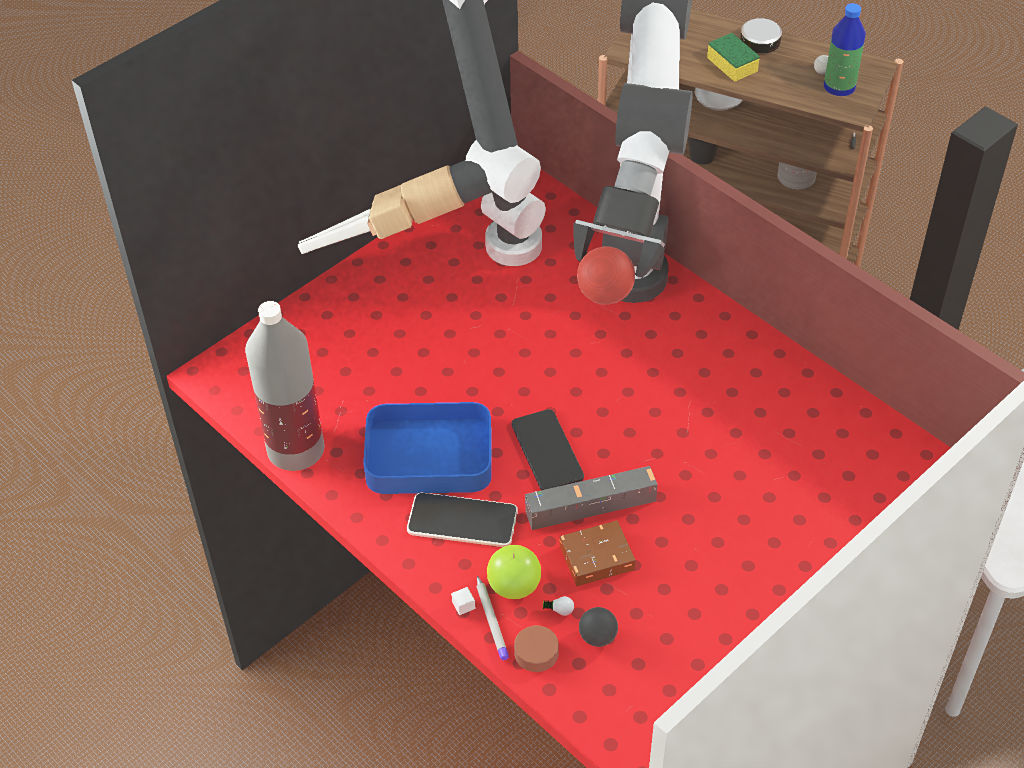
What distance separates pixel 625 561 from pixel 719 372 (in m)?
0.412

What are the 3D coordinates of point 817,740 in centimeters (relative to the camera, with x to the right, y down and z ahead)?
(45.9, 53.6, 243.2)

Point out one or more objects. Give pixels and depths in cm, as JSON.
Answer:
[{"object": "bottle", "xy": [284, 391], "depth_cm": 230.6}, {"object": "tray", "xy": [428, 448], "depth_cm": 246.6}]

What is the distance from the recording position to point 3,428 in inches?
144.61

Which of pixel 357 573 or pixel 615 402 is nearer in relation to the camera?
pixel 615 402

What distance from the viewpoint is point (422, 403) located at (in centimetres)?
247.6

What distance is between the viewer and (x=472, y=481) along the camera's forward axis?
2.394 metres

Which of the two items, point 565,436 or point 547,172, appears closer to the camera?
point 565,436

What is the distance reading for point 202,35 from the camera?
222.3 cm

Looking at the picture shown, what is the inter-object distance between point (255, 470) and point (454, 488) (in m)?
0.616

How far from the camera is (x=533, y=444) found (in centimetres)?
246.1

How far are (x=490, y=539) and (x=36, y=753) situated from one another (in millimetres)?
1293

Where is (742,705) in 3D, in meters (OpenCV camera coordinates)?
(0.290, 0.404, 2.033)

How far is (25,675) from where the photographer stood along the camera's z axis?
3.256m

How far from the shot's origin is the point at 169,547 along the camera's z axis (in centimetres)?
345.3

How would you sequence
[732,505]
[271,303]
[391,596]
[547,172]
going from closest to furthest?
1. [271,303]
2. [732,505]
3. [547,172]
4. [391,596]

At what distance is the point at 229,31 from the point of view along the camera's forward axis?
2255mm

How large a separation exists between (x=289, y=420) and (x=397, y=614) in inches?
42.18
